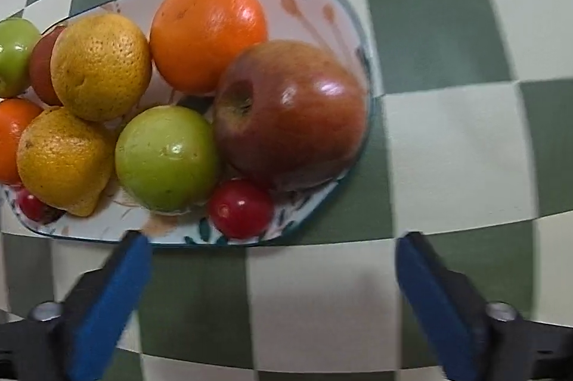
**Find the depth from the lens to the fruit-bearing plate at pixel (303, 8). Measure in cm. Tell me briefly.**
Looks like 19.3 cm.

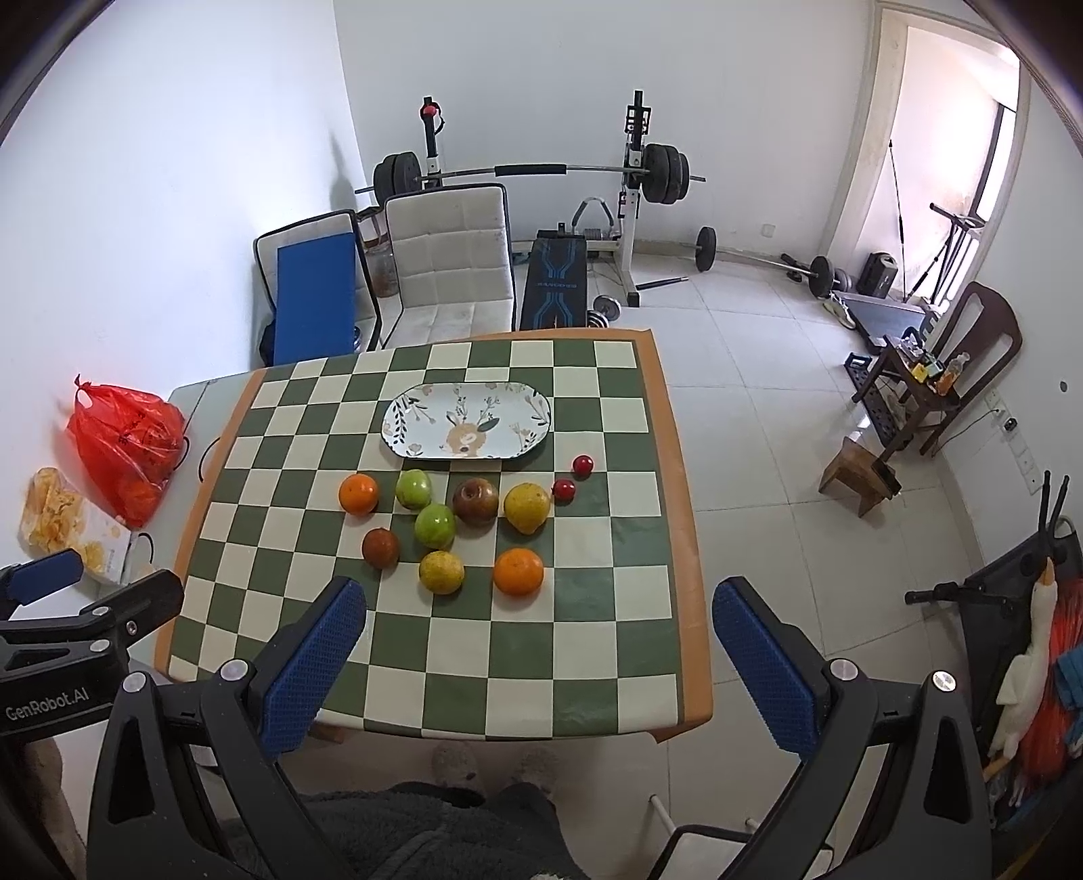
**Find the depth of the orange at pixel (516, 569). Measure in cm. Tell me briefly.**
Looks like 50.5 cm.

